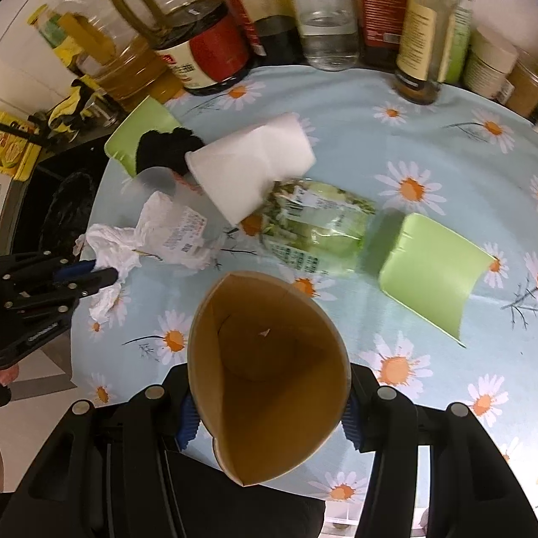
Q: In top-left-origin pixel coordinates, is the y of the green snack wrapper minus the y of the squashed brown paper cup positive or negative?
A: Negative.
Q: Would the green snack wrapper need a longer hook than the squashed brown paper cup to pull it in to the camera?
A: Yes.
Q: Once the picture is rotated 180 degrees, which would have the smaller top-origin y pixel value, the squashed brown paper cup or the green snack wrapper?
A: The squashed brown paper cup.
